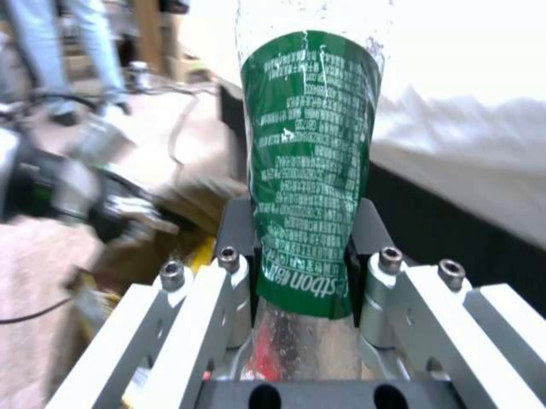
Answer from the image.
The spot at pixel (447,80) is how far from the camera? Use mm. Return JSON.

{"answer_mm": 306}

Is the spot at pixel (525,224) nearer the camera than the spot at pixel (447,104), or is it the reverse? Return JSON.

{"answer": "spot at pixel (447,104)"}

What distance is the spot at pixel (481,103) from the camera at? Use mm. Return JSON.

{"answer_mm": 280}

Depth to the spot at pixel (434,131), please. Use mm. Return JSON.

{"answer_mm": 323}

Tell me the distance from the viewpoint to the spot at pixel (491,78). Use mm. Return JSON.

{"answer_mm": 284}

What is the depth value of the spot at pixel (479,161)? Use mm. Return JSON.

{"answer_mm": 311}

